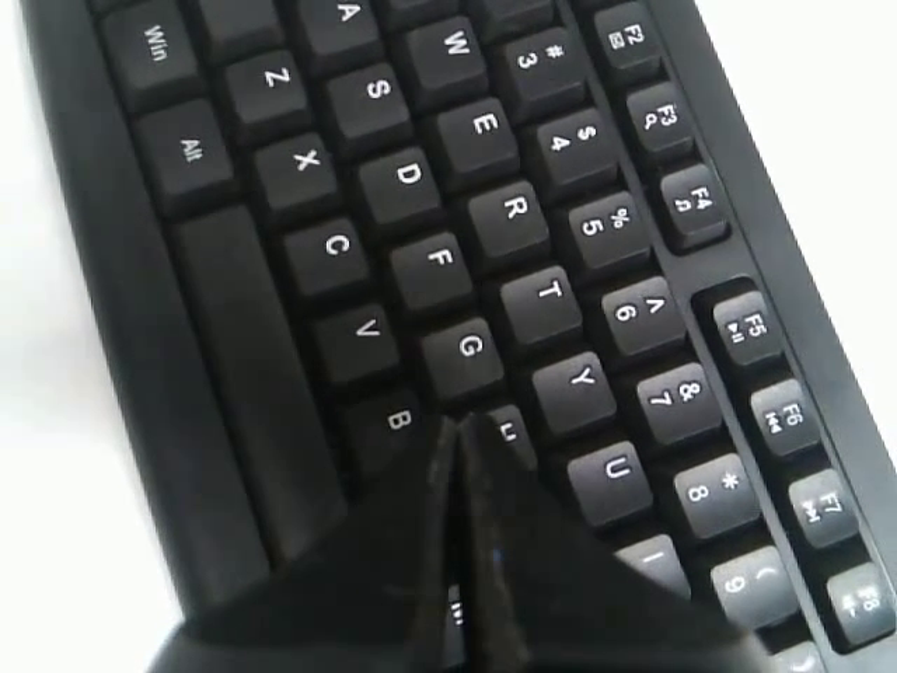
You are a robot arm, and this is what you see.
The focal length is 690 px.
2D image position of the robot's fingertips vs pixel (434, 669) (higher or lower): Higher
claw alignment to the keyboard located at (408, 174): Left 0.4 in, up 1.9 in
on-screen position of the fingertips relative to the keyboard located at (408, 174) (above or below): Below
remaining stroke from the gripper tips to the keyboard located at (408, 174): 1.7 in
